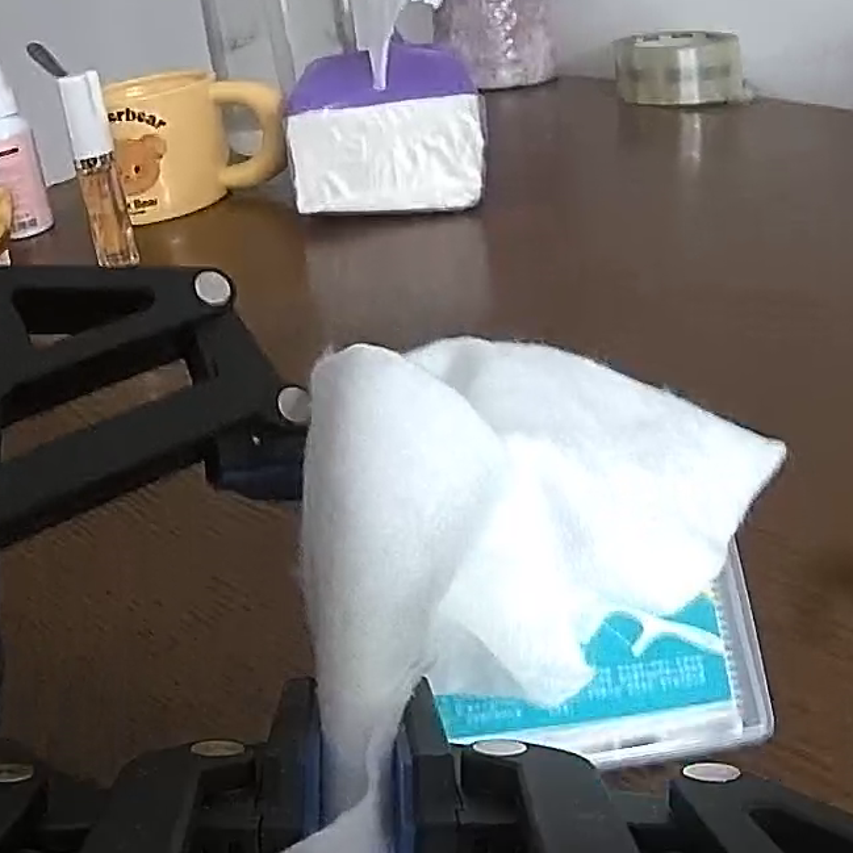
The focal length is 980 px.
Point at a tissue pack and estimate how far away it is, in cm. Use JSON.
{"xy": [402, 145], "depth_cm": 47.6}
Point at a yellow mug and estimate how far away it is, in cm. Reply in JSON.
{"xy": [175, 162], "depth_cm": 54.8}
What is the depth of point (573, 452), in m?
0.154
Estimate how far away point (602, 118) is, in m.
0.648
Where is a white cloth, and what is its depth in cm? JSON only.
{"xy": [497, 500], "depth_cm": 14.4}
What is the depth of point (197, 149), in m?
0.555
